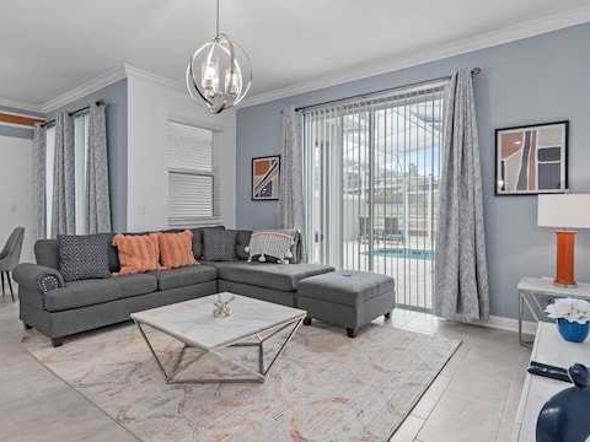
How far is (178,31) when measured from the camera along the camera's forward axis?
11.4 ft

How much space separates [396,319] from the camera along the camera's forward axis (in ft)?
13.2

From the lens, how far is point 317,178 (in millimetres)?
5060

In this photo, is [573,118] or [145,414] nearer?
[145,414]

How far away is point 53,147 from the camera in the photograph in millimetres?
5811

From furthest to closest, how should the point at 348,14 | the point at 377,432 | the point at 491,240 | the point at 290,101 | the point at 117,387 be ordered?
the point at 290,101, the point at 491,240, the point at 348,14, the point at 117,387, the point at 377,432

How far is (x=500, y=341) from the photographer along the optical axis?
11.2 feet

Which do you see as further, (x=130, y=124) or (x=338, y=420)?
(x=130, y=124)

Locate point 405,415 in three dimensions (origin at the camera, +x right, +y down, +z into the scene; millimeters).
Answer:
(620, 1107, 2232)

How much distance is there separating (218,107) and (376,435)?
227 centimetres

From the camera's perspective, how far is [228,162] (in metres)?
5.89

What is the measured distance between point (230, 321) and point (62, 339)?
5.61 ft

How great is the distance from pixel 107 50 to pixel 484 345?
4619 mm

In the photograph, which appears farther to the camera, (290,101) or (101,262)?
(290,101)

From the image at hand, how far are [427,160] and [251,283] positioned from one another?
233 cm

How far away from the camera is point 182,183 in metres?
5.33

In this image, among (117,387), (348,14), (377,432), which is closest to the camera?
(377,432)

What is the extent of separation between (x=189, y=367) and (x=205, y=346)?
2.67 feet

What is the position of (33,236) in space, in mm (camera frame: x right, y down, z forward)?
(-4208, 245, 5867)

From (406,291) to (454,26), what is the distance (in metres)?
2.74

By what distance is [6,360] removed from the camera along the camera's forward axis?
2.85 m

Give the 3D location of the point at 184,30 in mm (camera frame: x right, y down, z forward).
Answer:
(-1039, -1799, 3463)

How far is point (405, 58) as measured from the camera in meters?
4.20
